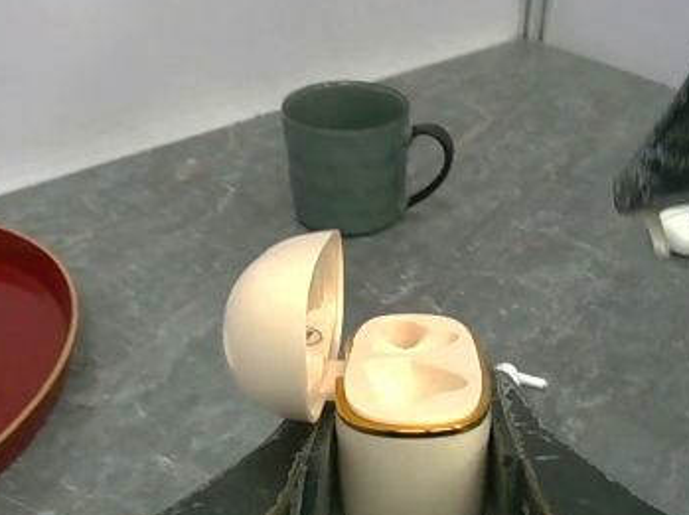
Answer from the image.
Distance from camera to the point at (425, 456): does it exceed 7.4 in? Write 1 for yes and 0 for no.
0
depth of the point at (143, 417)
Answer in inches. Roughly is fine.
17 in
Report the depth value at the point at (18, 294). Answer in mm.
516 mm
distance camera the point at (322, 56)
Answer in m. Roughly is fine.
0.82 m
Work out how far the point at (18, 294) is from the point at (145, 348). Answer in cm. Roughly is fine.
10 cm
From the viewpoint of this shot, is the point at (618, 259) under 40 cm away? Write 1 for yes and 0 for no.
0
